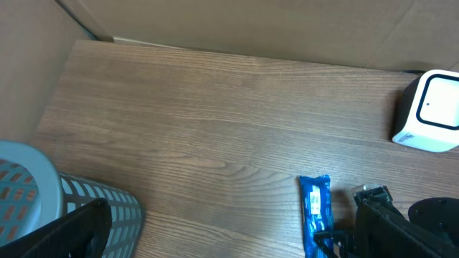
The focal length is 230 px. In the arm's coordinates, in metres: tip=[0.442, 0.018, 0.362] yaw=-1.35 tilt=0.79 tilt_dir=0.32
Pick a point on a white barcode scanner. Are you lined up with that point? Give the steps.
White barcode scanner: at (427, 112)
Where the gripper would land if it went straight down: (247, 209)
Gap right in the image: about 0.308 m
Gap up in the image: about 0.158 m
Image right, in the arm's axes = (cos(yaw), sin(yaw)) = (cos(-1.35), sin(-1.35)) = (0.219, -0.976)
Image up, in the arm's axes = (-sin(yaw), cos(yaw)) = (0.976, 0.219)
Move = gap right * image right + gap up * image up = 0.308 * (0.219, -0.976) + 0.158 * (0.976, 0.219) = (0.222, -0.266) m
New position = tip + move = (0.442, 0.018) + (0.222, -0.266) = (0.664, -0.248) m
Length of the move = sqrt(0.222^2 + (-0.266)^2) = 0.346 m
Lined up (within 0.02 m)? 0.346 >= 0.02, so no
